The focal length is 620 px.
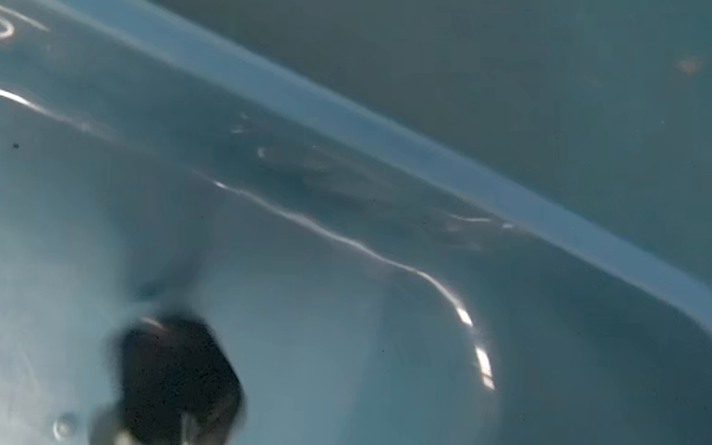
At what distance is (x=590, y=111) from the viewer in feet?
0.68

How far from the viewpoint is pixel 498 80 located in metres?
0.19

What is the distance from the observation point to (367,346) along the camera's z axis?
18.0 centimetres

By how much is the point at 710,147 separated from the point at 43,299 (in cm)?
20.3

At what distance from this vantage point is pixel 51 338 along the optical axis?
0.14 m

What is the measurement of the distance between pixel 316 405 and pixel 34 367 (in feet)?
0.25

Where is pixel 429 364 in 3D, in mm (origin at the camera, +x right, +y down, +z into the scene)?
(17, 36, 191)

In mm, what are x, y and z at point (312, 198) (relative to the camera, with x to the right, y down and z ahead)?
(-12, -6, 165)

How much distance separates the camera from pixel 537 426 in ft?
0.61

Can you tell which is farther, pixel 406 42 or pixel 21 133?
pixel 406 42

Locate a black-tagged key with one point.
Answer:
(175,385)

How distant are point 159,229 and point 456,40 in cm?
9.4

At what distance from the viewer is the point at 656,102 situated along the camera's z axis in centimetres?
21.9

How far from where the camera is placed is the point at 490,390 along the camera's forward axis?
19.8cm

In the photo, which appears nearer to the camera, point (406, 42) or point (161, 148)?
point (161, 148)

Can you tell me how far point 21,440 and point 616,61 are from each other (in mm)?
191

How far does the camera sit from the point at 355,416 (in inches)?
7.14

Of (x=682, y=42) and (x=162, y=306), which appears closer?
(x=162, y=306)
